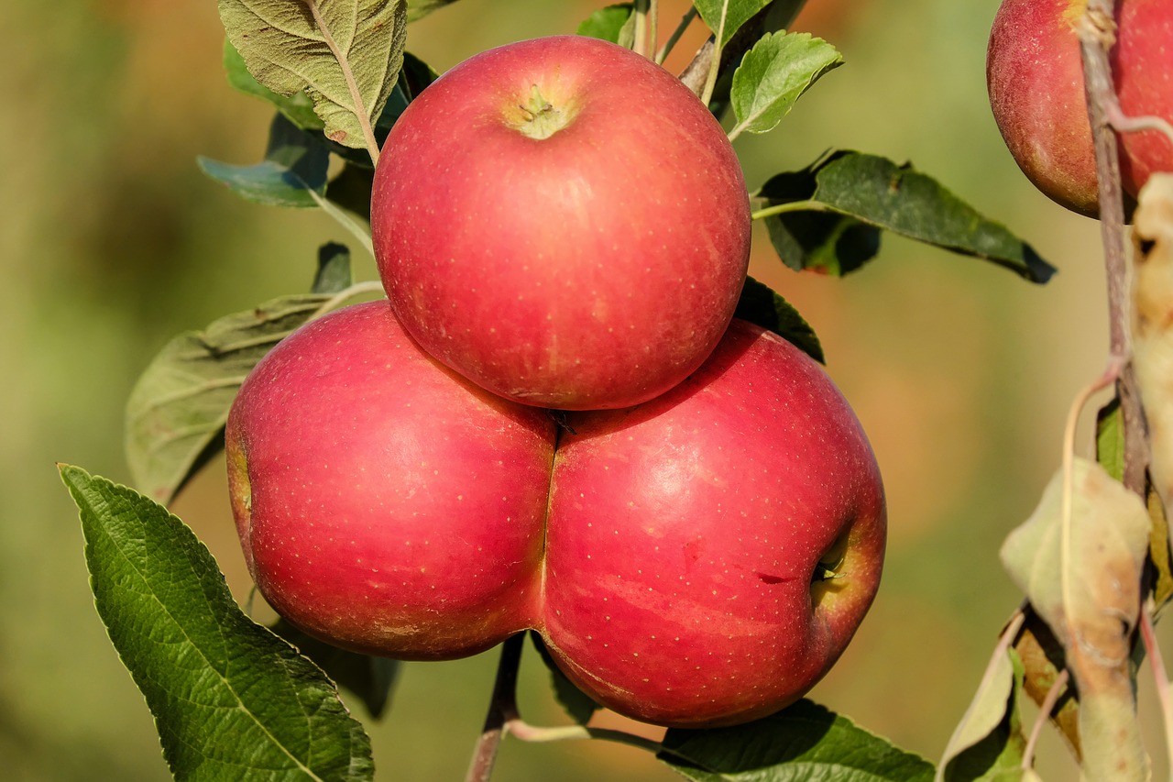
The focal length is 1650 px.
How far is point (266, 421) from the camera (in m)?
0.342
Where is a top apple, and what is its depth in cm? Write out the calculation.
Position in the image: (561, 225)
Opposite edges: (402, 116), (723, 331)
Size in pixels = √((723 − 402)² + (331 − 116)²) = 386 px
Physical size ≈ 7.2 cm
Distance from the camera = focal length × physical size ÷ size in pixels = 1650 × 7.2 ÷ 386 = 30.8 cm
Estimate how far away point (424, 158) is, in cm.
31.1
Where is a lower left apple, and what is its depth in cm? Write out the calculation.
Position in the image: (388, 491)
Opposite edges: (275, 350), (503, 639)
Size in pixels = √((503 − 275)² + (639 − 350)²) = 368 px
Physical size ≈ 7.4 cm
Distance from the camera = focal length × physical size ÷ size in pixels = 1650 × 7.4 ÷ 368 = 33.2 cm
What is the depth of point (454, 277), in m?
0.306
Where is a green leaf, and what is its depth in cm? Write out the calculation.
Position in the image: (208, 652)
Opposite edges: (60, 468), (313, 778)
Size in pixels = √((313 − 60)² + (778 − 468)²) = 400 px
Physical size ≈ 8.2 cm
Distance from the camera = focal length × physical size ÷ size in pixels = 1650 × 8.2 ÷ 400 = 33.8 cm
